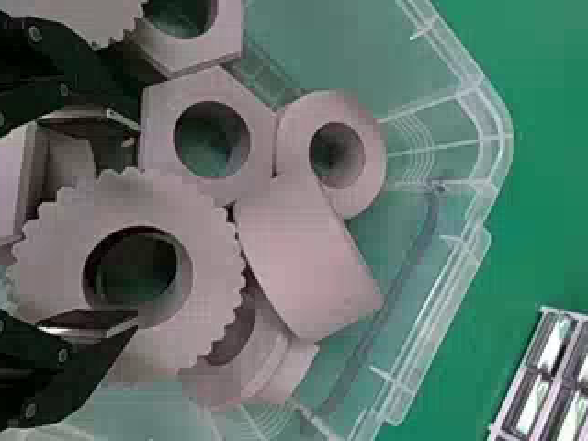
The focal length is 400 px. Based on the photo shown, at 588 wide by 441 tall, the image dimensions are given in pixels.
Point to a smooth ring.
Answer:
(304, 263)

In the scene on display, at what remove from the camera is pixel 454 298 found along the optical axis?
240 mm

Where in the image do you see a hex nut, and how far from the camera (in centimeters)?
[258, 157], 27.1 centimeters

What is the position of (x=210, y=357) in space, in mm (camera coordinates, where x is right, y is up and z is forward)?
(-54, -88, 256)

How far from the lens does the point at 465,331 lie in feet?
1.451

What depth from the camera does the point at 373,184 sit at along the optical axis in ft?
1.017

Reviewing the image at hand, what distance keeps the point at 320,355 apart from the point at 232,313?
0.316 feet

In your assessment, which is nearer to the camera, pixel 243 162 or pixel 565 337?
pixel 243 162

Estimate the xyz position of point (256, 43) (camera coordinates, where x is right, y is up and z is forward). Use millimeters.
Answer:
(-30, 140, 316)

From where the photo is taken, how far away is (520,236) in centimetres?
47.7

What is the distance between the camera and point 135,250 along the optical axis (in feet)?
0.916

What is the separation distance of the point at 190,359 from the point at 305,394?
3.79 inches

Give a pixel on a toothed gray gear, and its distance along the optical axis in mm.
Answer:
[56, 239], 174 mm

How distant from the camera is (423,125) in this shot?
0.291 metres

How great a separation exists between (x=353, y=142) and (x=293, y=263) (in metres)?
0.148

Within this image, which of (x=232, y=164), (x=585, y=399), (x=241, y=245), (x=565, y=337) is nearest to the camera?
(x=241, y=245)

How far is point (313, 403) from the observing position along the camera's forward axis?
250 millimetres

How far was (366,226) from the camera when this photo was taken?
32.7 cm

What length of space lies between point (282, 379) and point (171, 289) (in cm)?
8.8

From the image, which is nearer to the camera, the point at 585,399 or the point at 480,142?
the point at 480,142
